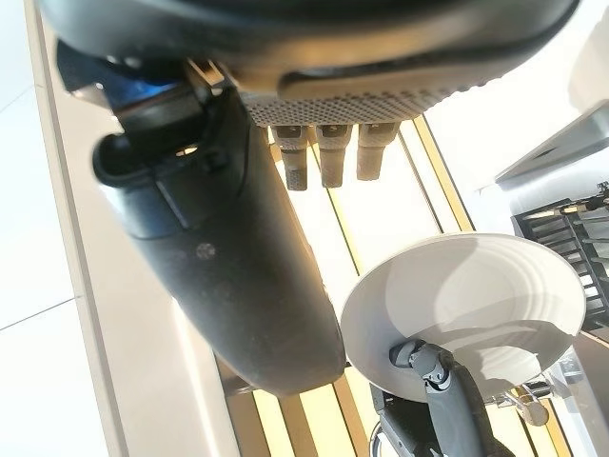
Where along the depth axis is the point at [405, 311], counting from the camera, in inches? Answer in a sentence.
The depth of the point at [405, 311] is 10.2 in.
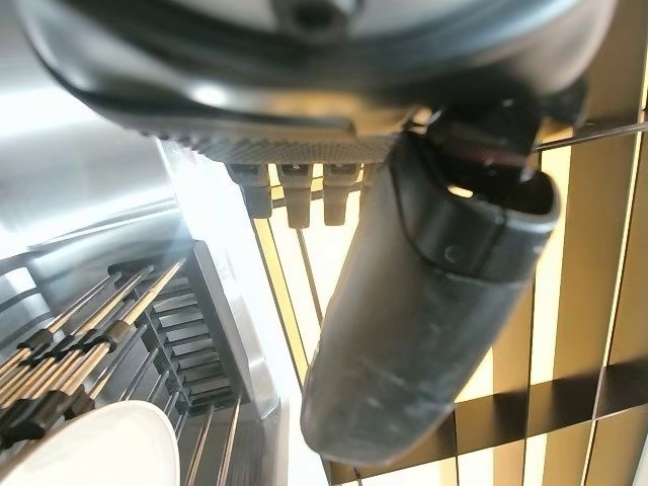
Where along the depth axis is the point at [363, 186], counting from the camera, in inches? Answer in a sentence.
The depth of the point at [363, 186] is 3.8 in.
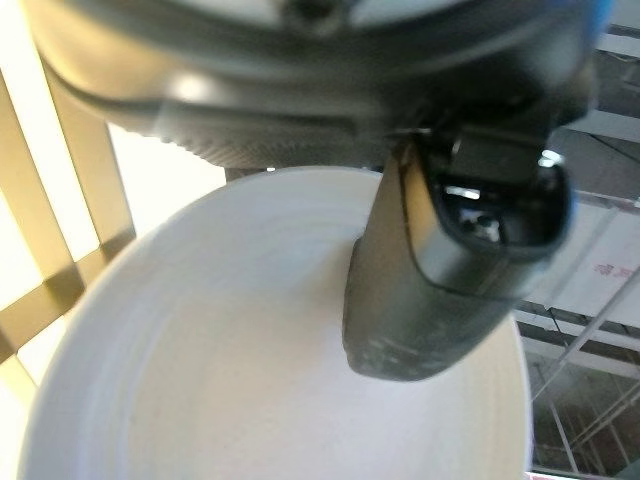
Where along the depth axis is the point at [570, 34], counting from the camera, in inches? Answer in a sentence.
The depth of the point at [570, 34] is 1.7 in.
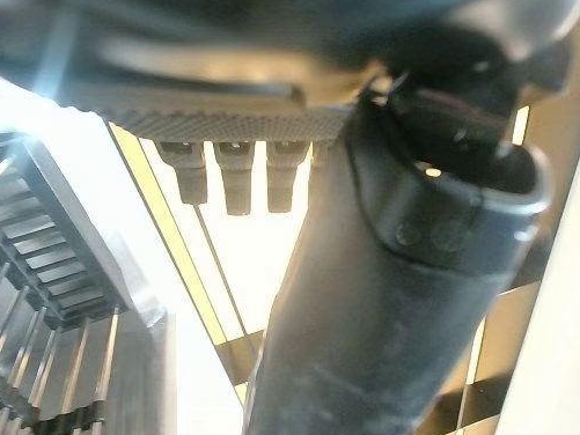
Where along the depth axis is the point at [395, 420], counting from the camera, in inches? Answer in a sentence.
The depth of the point at [395, 420] is 2.3 in.
